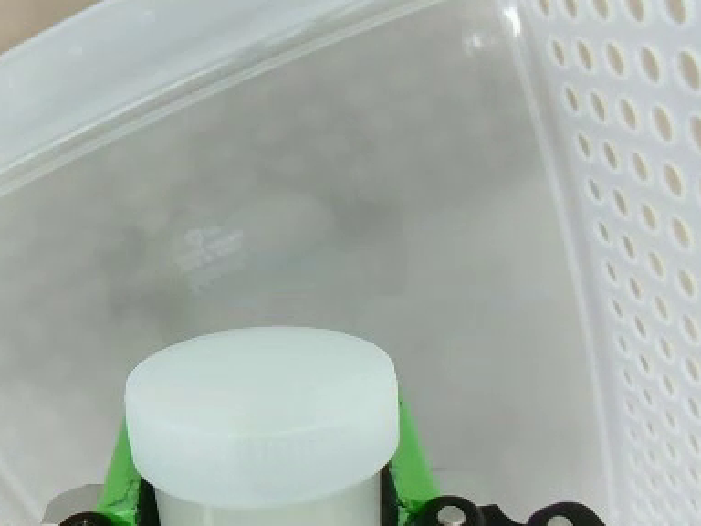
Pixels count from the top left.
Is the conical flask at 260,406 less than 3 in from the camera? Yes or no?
No.

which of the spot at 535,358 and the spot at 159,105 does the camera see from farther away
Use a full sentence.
Between the spot at 535,358 and the spot at 159,105, the object deeper in the scene is the spot at 535,358.

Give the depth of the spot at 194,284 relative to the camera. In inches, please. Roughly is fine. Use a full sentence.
The camera is separated from the spot at 194,284 by 7 in.

